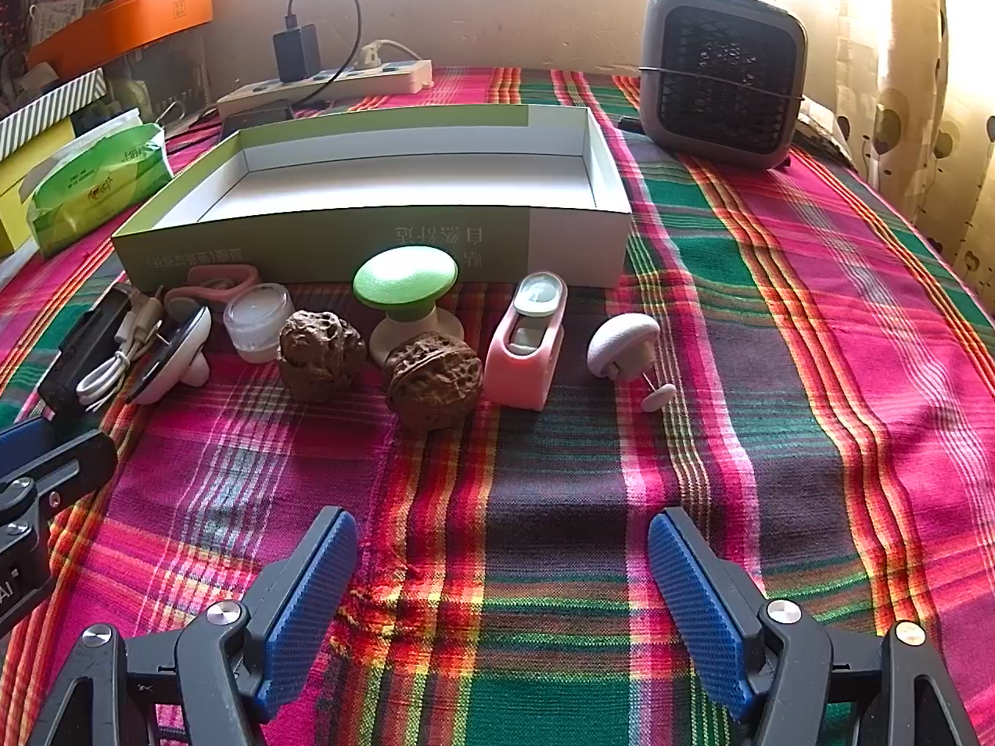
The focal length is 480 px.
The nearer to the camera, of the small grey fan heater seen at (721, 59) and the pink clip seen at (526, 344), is the pink clip.
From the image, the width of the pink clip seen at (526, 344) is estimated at 2.0 cm.
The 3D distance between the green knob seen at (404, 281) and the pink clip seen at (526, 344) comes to 4.2 cm.
